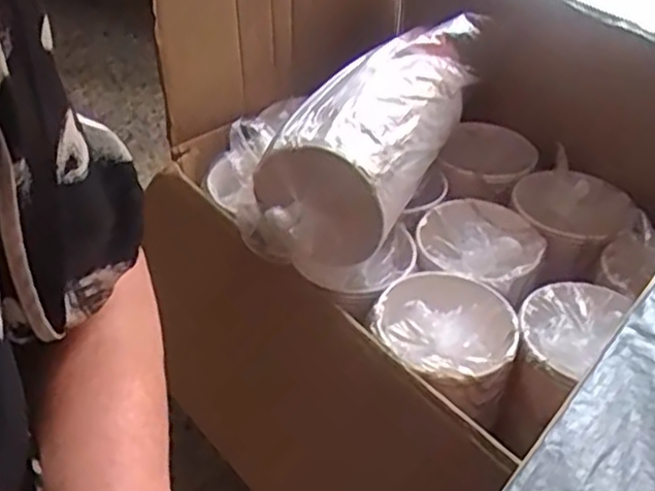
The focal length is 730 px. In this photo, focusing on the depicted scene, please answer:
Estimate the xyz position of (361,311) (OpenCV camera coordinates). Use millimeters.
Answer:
(38, 74, 827)

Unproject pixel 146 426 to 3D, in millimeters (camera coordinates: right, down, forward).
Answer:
(-84, 84, 340)

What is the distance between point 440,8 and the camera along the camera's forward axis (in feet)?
3.538

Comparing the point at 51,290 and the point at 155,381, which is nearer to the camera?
the point at 51,290

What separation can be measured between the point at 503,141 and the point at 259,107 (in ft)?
1.197

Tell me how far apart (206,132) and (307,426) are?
44.6cm

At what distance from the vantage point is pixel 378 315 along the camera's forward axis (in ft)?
2.696

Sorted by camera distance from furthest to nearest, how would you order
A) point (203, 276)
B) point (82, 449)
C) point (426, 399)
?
point (203, 276)
point (426, 399)
point (82, 449)

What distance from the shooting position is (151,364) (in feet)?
1.265

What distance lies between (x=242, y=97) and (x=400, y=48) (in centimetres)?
25.0

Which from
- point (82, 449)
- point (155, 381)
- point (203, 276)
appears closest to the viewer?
point (82, 449)

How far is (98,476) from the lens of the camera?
0.997ft

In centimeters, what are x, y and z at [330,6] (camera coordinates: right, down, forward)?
(0.5, -35.9, 109.7)

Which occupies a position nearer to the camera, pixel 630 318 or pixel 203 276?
pixel 630 318

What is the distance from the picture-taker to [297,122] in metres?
0.826

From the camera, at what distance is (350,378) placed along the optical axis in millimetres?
811

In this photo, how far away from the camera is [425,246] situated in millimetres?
952

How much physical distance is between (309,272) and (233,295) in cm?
10.4

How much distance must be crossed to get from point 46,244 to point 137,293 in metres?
0.104

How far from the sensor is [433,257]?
0.919 m

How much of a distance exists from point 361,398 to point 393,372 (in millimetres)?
49

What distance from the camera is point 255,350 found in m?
0.870
